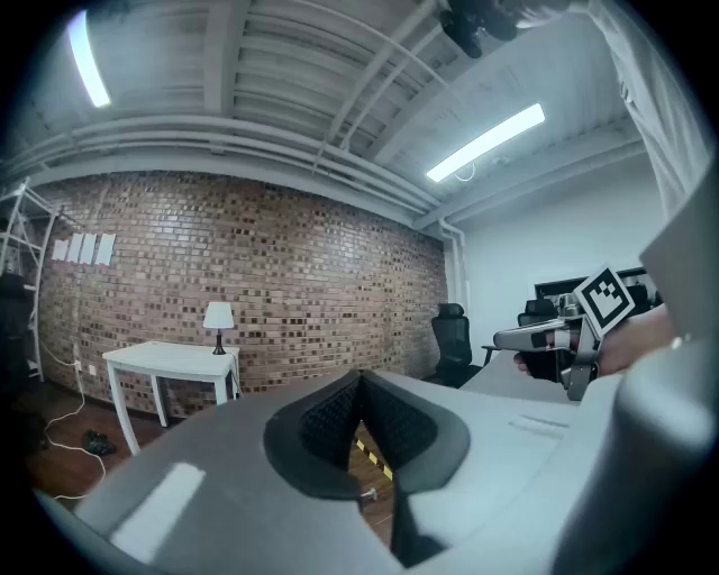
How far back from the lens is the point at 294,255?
1571 mm
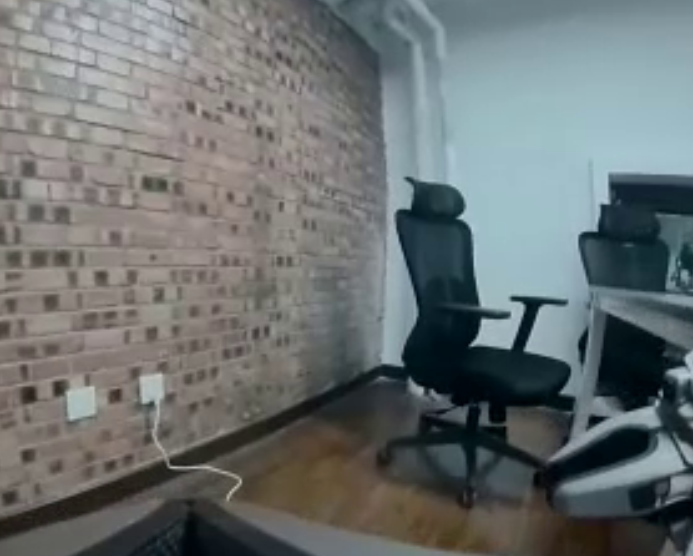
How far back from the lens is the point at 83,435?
836 mm
